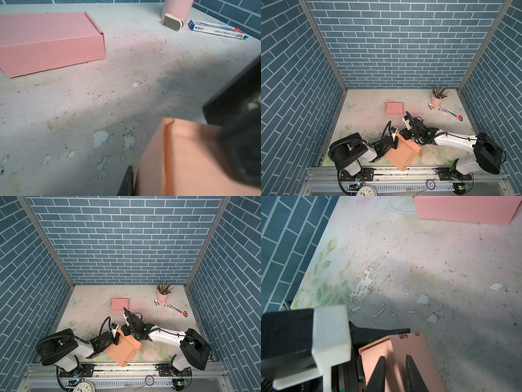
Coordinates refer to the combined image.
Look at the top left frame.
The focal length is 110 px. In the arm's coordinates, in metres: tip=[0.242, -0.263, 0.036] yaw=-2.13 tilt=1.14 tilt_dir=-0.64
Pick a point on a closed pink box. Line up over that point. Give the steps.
Closed pink box: pixel (41, 42)
Going straight down, the gripper lands at: (132, 176)
Offset right in the image ≈ -0.139 m
Offset up in the image ≈ 0.148 m
Image right, in the arm's axes = (cos(yaw), sin(yaw)) = (cos(-2.13), sin(-2.13)) = (-0.531, -0.848)
Image up, in the arm's axes = (-sin(yaw), cos(yaw)) = (0.848, -0.531)
Move = offset right × image right + offset up × image up = -0.139 × (-0.531, -0.848) + 0.148 × (0.848, -0.531) = (0.199, 0.039) m
New position = tip + move = (0.242, -0.263) + (0.199, 0.039) = (0.441, -0.224) m
Length of the move = √(0.199² + 0.039²) = 0.203 m
Lined up before the move (within 0.02 m)? 0.203 ≥ 0.02, so no
